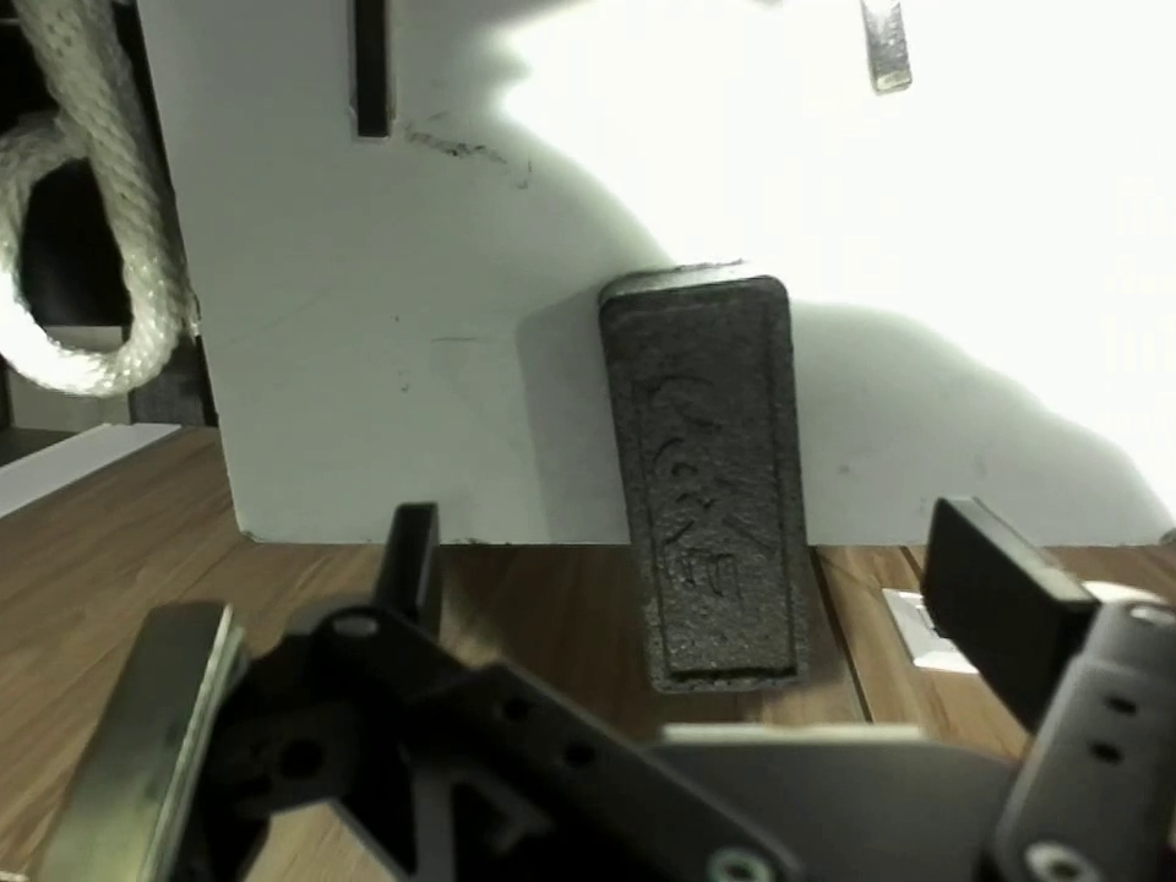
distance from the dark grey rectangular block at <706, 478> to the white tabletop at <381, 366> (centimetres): 11.0
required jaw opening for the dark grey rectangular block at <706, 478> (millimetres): 49
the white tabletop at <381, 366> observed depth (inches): 11.4
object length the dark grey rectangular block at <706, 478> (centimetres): 12.9
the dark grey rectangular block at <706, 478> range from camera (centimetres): 25.5
